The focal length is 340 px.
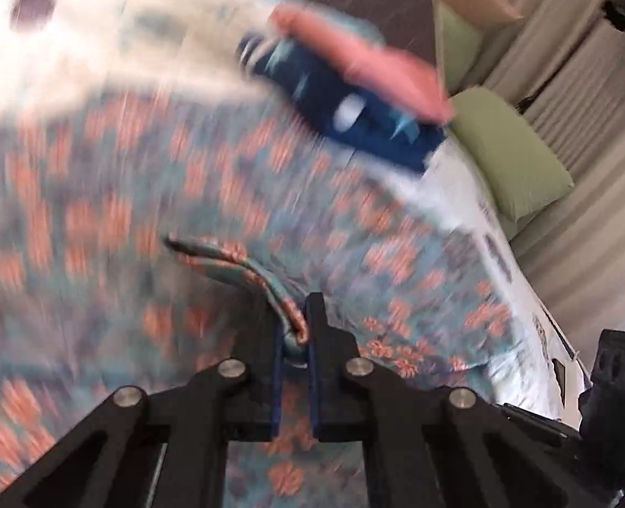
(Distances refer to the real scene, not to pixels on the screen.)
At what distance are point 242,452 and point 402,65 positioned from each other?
18.45 inches

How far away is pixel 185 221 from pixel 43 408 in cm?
15.2

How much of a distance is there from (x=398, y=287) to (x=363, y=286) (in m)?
0.036

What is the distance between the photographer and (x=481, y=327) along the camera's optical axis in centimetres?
27.7

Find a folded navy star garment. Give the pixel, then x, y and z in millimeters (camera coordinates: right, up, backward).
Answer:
(352, 120), at (44, 140, -335)

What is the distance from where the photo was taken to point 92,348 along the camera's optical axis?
0.141 metres

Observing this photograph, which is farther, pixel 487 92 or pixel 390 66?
pixel 487 92

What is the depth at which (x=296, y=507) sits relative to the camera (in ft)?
0.455

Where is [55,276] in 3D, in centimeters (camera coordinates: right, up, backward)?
(-14.3, -1.7, -14.8)

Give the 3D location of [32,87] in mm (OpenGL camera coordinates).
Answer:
(-272, 154, -210)

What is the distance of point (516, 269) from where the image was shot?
0.663 meters

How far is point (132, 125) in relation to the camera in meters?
0.233

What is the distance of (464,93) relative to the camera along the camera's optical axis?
3.546 ft

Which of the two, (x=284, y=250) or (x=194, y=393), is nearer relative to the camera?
(x=194, y=393)

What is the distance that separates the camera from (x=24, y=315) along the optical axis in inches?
5.01

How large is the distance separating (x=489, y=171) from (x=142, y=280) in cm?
104.1

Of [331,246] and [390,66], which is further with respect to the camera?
[390,66]

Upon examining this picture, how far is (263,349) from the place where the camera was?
0.296 feet
